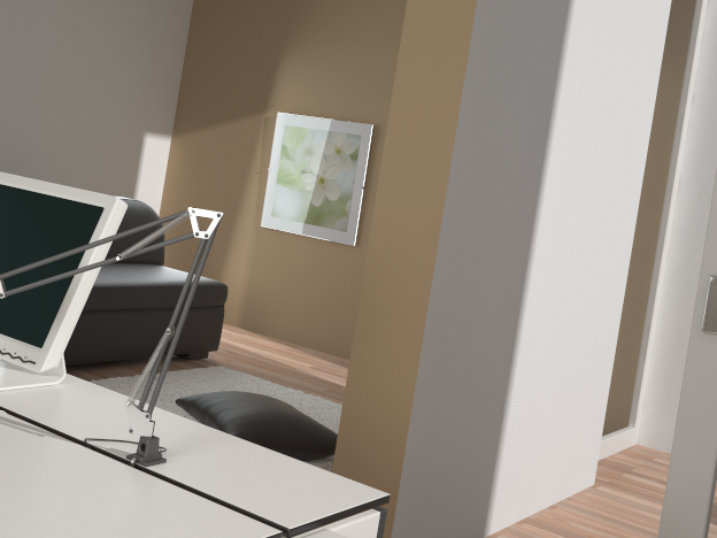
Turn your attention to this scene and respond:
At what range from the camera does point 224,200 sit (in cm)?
738

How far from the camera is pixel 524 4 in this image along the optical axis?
10.9 feet

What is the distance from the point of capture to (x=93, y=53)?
6.89 m

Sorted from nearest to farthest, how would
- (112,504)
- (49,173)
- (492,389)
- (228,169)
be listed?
(112,504) < (492,389) < (49,173) < (228,169)

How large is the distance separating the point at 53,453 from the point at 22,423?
0.17 m

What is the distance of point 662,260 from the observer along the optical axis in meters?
5.57

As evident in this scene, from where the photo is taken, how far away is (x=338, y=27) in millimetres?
6838

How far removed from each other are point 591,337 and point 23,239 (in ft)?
9.33

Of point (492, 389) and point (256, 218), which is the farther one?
point (256, 218)

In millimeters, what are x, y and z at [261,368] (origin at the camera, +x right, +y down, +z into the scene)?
(-576, 582, 6078)

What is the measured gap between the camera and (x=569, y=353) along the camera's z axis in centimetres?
423

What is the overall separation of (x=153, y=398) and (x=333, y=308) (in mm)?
5038

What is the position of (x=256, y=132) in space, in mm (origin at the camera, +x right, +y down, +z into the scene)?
(-733, -982, 7225)

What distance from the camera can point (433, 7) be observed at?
3140 millimetres

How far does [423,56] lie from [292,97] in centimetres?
398

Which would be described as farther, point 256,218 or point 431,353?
point 256,218

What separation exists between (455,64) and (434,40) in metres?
0.11

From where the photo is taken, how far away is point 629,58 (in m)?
4.23

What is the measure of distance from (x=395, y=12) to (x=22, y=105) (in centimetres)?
252

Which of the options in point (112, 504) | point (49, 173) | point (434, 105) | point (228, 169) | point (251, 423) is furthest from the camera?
point (228, 169)

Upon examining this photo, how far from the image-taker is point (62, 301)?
2060 millimetres

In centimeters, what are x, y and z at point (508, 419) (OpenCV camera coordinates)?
(55, 55, 382)

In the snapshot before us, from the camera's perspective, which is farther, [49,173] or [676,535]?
[49,173]
